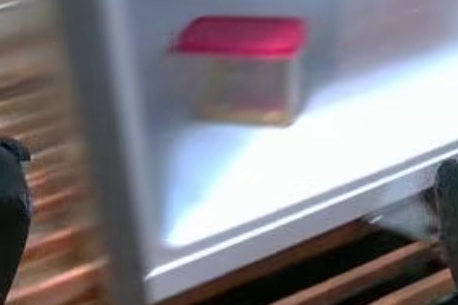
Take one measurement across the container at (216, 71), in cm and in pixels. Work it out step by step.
Real span ≈ 9.9 cm
Edge pixels: (171, 71), (299, 71)
Span in pixels = 299 - 171 = 128 px
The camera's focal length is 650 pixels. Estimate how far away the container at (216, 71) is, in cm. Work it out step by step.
Depth = focal length · real span / span in pixels = 650 · 9.9 / 128 = 50.3 cm
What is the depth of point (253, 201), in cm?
42.5
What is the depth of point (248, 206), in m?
0.422
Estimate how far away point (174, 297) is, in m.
0.408
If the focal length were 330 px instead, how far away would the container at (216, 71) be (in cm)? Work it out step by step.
Depth = focal length · real span / span in pixels = 330 · 9.9 / 128 = 25.5 cm
